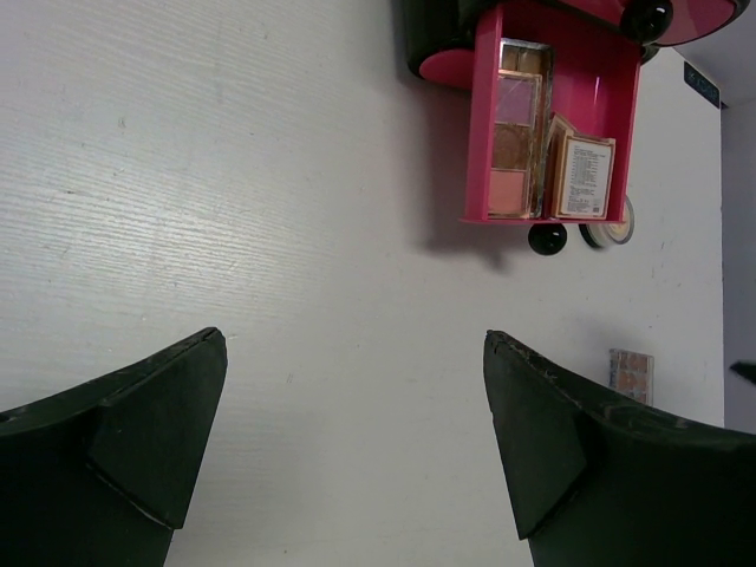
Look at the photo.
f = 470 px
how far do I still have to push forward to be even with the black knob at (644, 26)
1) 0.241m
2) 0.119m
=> 1
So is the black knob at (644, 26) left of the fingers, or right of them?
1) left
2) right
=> 2
